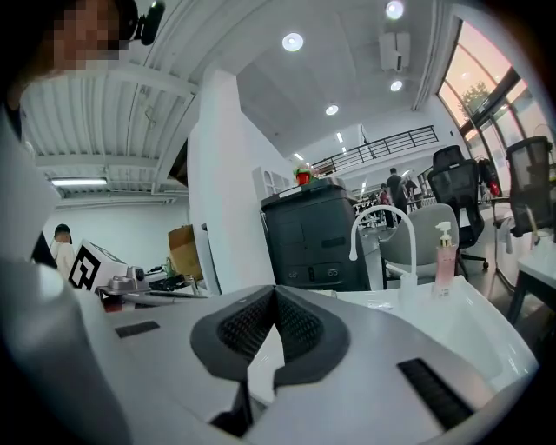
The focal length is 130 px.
distance point (193, 160) to point (250, 301) (m) = 1.9
depth to point (196, 176) (m) = 1.4
depth reading for point (190, 143) (m) = 1.5
point (251, 113) depth beyond point (250, 301) (m) = 3.6
3D distance between point (251, 113) and point (190, 143) (m) = 3.4
straight-line distance point (394, 235) to point (286, 282) (m) = 0.7
depth reading for point (286, 282) (m) = 0.8
